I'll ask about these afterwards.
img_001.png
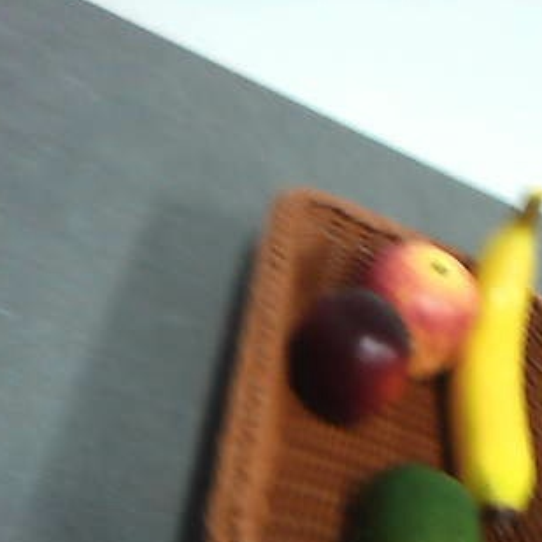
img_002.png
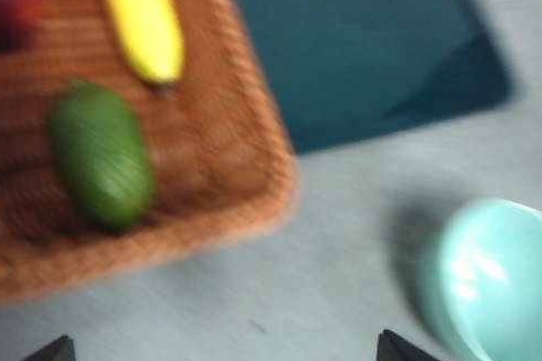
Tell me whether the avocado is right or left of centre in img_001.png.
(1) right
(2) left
1
